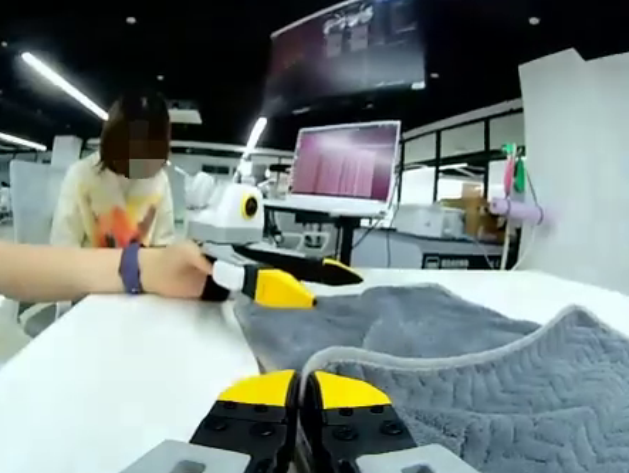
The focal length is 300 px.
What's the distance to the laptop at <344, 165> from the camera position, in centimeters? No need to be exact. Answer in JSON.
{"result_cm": 84}
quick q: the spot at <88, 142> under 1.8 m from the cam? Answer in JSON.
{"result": false}
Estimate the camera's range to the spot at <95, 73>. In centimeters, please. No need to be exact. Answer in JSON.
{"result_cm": 291}
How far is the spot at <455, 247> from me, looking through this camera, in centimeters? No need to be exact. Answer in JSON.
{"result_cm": 224}
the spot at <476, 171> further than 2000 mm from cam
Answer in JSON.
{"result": true}
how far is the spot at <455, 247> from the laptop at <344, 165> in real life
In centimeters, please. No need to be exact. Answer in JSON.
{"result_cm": 177}
